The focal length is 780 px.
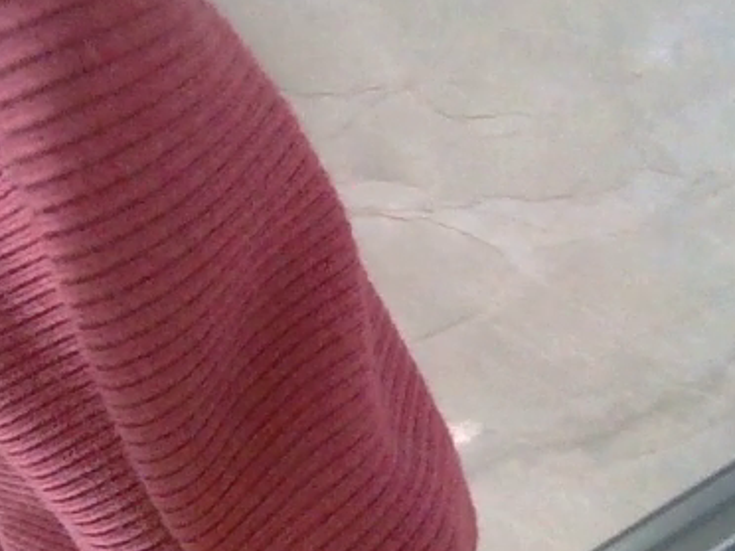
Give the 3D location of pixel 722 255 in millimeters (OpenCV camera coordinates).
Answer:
(122, -6, 268)

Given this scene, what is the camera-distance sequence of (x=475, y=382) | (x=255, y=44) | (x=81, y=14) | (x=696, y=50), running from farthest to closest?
(x=696, y=50) → (x=475, y=382) → (x=255, y=44) → (x=81, y=14)

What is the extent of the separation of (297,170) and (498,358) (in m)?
0.171

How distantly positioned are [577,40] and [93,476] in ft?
0.687

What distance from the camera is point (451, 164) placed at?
23.1 cm

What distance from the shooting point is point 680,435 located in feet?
0.866

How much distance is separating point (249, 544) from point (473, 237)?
17.0 cm

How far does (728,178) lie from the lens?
0.268 meters

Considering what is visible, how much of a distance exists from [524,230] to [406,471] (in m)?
0.173

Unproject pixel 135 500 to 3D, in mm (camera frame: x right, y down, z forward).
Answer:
(-26, 25, 84)

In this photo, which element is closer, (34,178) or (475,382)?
(34,178)

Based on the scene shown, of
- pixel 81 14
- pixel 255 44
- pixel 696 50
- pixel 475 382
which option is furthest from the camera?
pixel 696 50

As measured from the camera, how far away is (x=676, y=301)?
0.859ft

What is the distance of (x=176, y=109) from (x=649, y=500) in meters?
0.238

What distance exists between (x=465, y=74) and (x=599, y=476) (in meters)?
0.135

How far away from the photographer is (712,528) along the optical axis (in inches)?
10.68

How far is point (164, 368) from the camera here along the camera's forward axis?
7.2 centimetres

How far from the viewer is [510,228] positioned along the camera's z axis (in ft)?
0.782

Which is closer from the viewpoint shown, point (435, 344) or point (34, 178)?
point (34, 178)

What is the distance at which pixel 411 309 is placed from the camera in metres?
0.227

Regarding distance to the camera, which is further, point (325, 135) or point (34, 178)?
point (325, 135)

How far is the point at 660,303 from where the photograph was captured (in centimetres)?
25.9

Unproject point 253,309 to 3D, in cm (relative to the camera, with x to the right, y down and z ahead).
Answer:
(-1.1, 0.3, 7.6)
